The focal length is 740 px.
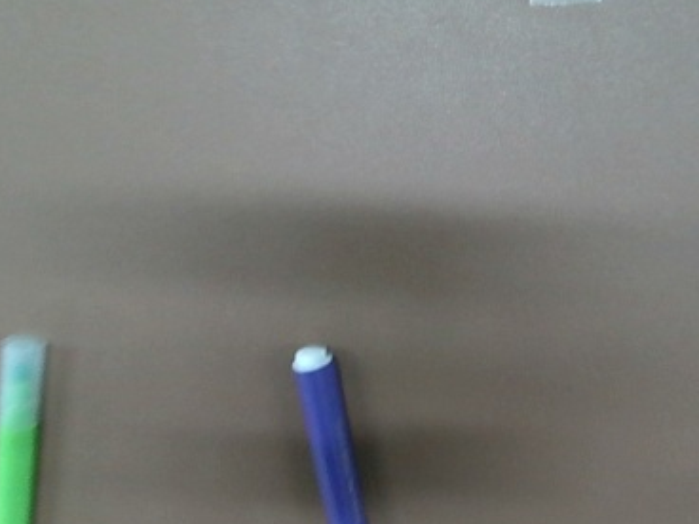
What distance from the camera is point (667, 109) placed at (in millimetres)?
255

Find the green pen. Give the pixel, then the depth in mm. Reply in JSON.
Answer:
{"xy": [12, 485], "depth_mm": 302}

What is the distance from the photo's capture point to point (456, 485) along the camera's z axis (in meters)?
0.289

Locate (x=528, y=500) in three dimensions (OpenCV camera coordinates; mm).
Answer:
(73, 96, 287)

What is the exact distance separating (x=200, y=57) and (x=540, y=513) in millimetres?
217

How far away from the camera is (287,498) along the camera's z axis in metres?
0.298

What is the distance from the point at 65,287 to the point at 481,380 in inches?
6.52

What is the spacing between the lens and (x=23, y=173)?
0.283 m

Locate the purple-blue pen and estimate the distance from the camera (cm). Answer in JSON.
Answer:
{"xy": [337, 496], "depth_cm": 28.3}

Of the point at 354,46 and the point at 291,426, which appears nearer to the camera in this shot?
the point at 354,46

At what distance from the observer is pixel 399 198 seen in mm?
271

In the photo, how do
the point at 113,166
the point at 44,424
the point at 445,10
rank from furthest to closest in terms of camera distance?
1. the point at 44,424
2. the point at 113,166
3. the point at 445,10

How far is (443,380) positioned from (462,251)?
0.167ft

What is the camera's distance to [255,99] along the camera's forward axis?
0.270 meters

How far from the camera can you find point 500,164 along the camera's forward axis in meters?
0.265

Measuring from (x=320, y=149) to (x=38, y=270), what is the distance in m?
0.120

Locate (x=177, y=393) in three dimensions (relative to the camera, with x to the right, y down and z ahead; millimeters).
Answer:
(-69, 53, 294)

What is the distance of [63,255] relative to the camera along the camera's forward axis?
288mm

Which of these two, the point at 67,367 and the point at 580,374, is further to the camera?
the point at 67,367
